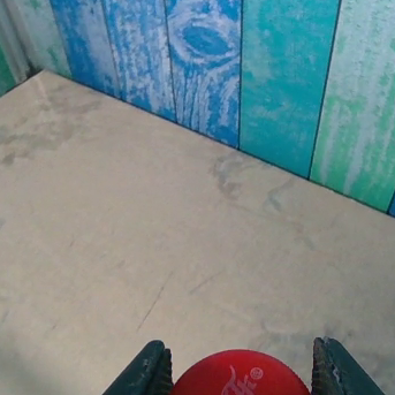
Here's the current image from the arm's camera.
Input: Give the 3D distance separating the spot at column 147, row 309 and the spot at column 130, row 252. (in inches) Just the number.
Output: 2.6
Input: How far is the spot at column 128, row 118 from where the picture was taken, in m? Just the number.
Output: 0.582
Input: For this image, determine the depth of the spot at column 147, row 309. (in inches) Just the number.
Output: 15.7
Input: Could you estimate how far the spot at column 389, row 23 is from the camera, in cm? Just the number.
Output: 34.9
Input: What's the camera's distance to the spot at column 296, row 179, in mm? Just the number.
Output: 489
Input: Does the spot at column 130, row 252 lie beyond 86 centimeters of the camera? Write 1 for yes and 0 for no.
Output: 0
